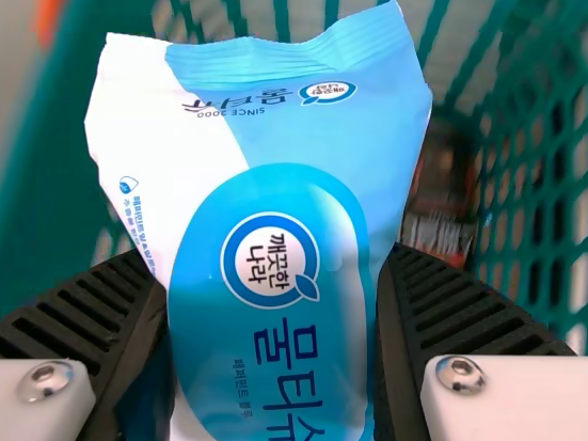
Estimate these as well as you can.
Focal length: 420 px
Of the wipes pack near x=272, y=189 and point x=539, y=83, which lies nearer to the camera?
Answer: the wipes pack near x=272, y=189
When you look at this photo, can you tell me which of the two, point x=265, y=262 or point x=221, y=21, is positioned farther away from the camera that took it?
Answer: point x=221, y=21
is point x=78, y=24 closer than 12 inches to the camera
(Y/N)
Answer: Y
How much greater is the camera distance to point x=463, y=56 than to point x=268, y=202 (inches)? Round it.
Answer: about 7 inches
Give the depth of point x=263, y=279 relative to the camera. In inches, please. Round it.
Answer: about 4 inches
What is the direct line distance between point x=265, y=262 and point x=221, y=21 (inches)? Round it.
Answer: about 9 inches
